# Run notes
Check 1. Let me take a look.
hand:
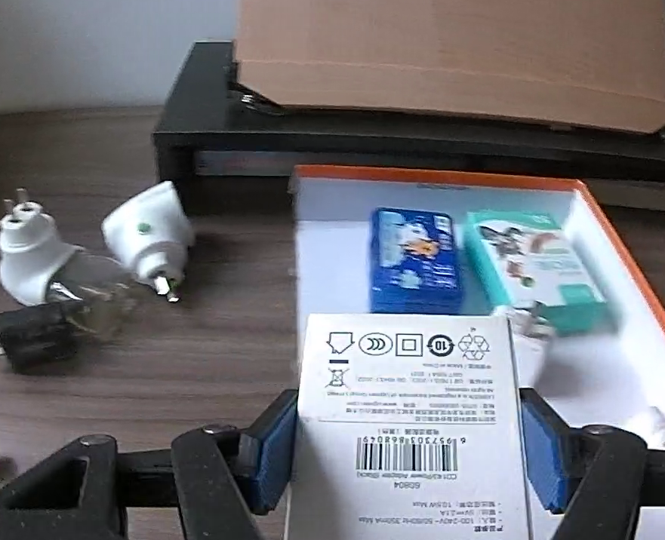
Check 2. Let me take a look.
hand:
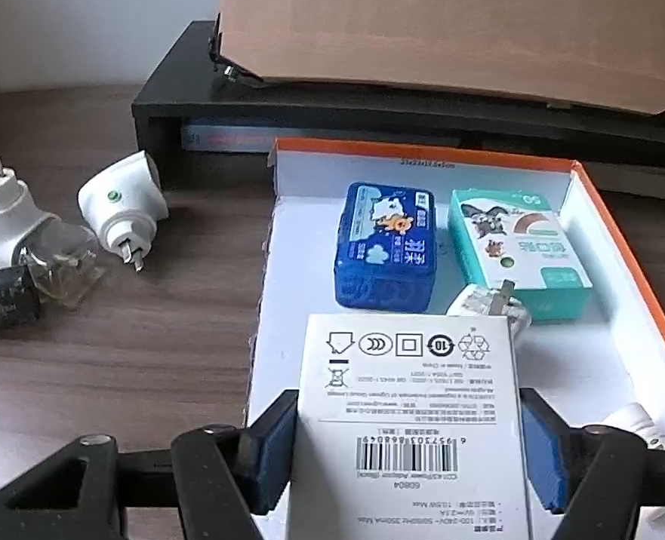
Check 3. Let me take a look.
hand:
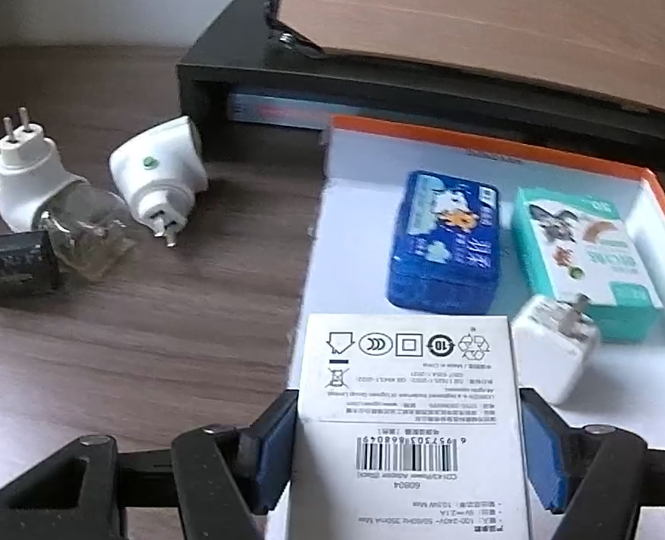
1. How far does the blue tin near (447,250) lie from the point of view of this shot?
0.293 m
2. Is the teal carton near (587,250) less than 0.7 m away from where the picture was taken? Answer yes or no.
yes
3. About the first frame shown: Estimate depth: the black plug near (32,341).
0.303 m
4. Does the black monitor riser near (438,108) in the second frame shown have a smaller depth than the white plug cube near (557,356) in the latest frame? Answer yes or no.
no
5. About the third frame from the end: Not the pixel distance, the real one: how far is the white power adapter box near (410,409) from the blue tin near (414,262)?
0.227 m
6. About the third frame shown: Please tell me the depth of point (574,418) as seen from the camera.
0.259 m
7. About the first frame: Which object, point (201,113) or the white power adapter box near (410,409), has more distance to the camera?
point (201,113)
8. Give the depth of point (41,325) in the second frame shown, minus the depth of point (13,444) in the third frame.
0.091 m
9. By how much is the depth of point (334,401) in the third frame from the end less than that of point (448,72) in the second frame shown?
0.250 m
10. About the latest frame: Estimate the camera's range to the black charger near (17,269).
0.278 m
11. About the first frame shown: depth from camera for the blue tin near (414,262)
0.357 m
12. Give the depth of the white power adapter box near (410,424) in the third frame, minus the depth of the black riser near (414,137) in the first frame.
-0.265 m
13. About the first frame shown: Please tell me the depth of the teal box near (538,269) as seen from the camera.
0.361 m
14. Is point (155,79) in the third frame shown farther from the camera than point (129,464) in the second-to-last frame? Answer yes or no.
yes
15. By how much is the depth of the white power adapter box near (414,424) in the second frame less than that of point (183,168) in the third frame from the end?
0.297 m
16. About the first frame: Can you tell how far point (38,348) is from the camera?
0.307 m
